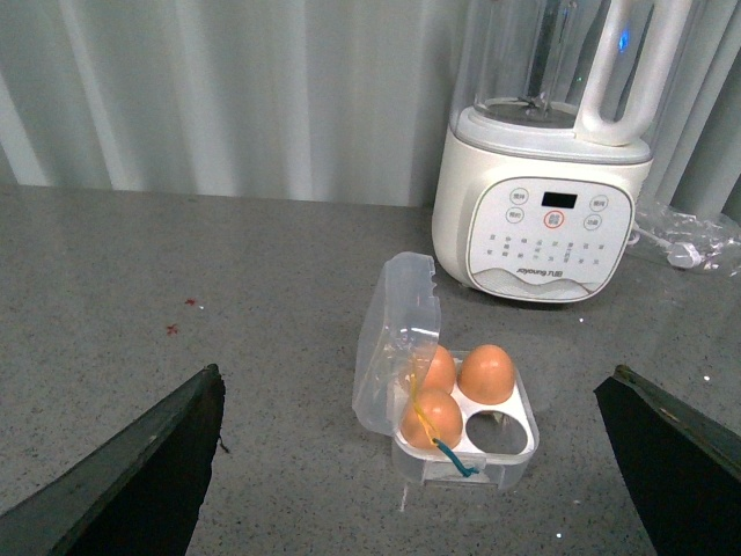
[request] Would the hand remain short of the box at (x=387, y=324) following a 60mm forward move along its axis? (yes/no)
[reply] yes
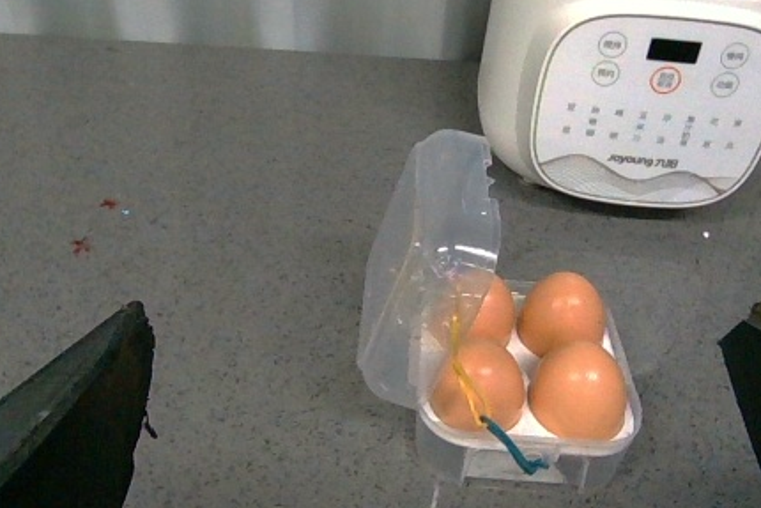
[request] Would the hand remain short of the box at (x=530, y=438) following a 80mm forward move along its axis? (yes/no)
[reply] yes
